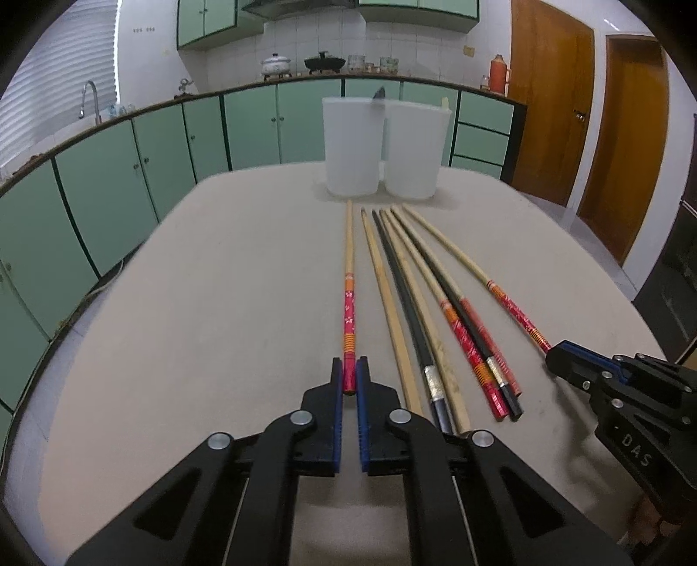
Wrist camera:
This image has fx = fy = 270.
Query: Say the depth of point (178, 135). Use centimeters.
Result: 118.0 cm
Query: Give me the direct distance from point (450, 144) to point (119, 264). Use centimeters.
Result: 208.6 cm
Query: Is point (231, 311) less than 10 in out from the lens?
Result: yes
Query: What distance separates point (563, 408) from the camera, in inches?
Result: 4.6 in
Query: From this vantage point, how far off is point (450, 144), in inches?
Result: 56.7 in
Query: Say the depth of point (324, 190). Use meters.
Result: 0.333 m
